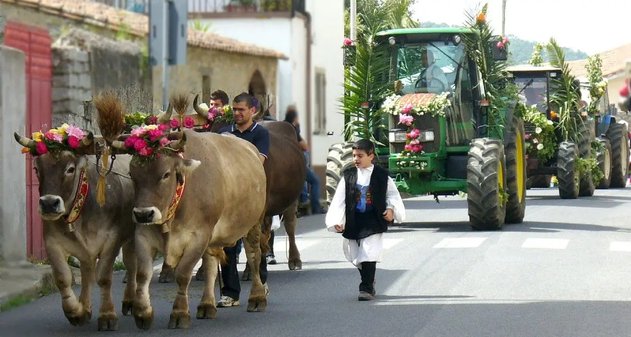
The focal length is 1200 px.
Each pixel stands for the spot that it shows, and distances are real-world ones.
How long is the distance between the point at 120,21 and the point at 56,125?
7.58ft

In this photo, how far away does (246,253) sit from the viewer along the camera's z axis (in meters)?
11.3

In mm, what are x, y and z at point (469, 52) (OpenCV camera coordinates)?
(2492, -1878, 19453)

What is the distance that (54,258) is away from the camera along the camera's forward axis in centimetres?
943

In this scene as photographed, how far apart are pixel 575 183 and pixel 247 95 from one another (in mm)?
16931

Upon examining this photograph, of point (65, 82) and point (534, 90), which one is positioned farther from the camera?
point (534, 90)

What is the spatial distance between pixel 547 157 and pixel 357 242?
53.2ft

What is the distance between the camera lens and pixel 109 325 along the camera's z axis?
953cm

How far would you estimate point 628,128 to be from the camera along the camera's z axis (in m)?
35.9

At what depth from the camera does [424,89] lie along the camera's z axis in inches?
768

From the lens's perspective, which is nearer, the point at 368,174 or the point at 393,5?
the point at 368,174

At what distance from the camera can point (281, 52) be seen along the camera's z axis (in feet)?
100

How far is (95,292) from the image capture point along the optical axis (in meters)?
12.4

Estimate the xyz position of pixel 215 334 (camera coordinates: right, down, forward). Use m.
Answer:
(-0.77, 1.29, 9.35)

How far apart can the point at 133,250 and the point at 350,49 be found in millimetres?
10360

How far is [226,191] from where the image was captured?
10.2m

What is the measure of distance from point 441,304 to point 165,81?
3380 mm

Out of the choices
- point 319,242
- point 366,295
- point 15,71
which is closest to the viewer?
point 15,71

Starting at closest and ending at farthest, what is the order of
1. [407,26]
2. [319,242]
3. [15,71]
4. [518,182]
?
[15,71] → [319,242] → [518,182] → [407,26]

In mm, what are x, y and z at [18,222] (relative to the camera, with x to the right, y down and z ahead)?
(-1794, 328, 7285)

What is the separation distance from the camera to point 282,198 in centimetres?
1270

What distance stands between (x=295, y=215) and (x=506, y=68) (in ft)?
22.1

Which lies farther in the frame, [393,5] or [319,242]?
[393,5]
